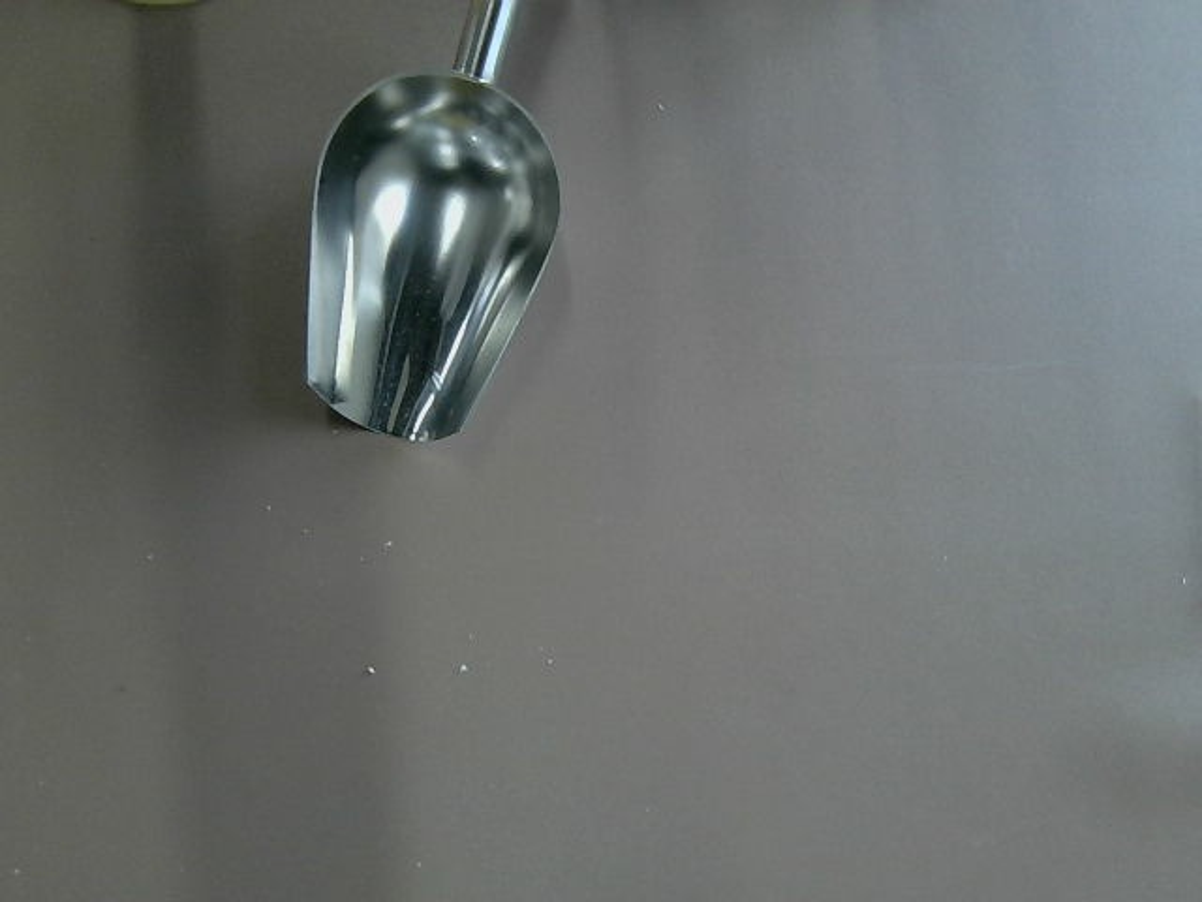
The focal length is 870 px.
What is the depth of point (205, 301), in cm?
37.8
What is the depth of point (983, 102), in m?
0.400
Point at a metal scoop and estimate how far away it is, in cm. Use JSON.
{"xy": [434, 254], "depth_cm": 36.0}
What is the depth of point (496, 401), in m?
0.385
